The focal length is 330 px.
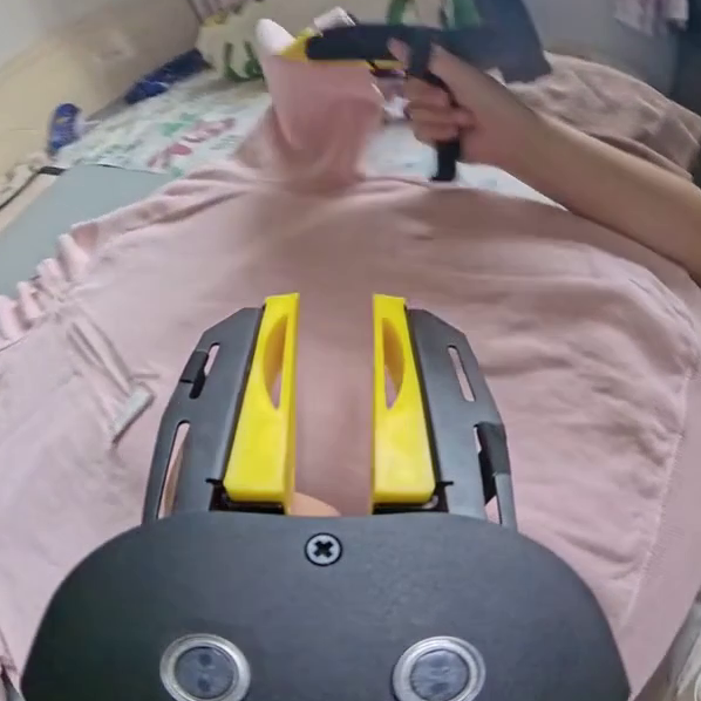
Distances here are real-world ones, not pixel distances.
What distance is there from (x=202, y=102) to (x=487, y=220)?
3.341 ft

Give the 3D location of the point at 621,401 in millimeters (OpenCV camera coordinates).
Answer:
(168, 39, 165)

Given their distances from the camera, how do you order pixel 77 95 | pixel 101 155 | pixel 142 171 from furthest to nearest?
pixel 77 95 → pixel 101 155 → pixel 142 171

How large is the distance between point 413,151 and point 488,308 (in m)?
0.27

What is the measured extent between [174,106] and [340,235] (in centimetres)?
112.6

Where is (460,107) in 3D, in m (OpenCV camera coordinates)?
(0.090, -0.186, 0.202)

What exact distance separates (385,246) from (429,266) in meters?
0.04

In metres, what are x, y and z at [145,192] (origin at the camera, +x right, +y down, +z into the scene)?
(-0.360, -0.263, 0.457)

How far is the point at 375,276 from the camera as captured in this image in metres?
0.25

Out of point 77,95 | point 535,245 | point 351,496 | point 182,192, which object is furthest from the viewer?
point 77,95

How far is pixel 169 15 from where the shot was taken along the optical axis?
1104mm

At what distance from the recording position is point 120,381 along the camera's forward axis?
227mm

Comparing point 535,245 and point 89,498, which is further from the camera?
point 535,245

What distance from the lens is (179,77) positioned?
1.16m

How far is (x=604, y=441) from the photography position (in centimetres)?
16.1

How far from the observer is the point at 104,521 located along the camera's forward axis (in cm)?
17.4

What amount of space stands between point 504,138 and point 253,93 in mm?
836

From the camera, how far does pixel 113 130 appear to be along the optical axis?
895 mm

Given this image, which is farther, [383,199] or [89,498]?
[383,199]

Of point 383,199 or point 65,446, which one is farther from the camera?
point 383,199

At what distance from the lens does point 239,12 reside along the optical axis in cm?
66.2

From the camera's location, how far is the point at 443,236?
0.867 ft

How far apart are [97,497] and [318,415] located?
0.17m
